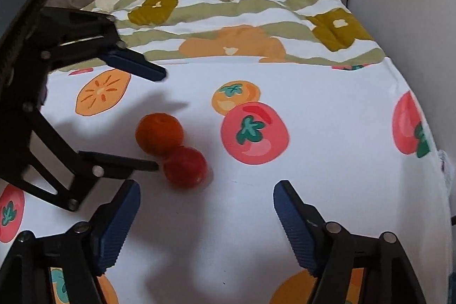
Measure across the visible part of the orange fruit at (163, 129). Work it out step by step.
Real size ≈ 3.7 cm
Endpoints: (139, 146), (177, 120)
Size in pixels = √((177 - 139)² + (146 - 120)²) = 46 px
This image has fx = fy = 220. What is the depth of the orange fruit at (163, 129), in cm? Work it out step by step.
Distance from the camera = focal length × real size / size in pixels = 220 × 3.7 / 46 = 17.7 cm
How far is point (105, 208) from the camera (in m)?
0.082
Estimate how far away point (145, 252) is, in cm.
13.6
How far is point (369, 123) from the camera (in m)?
0.161
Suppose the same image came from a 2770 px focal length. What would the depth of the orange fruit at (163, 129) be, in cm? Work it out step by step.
Distance from the camera = focal length × real size / size in pixels = 2770 × 3.7 / 46 = 222.8 cm
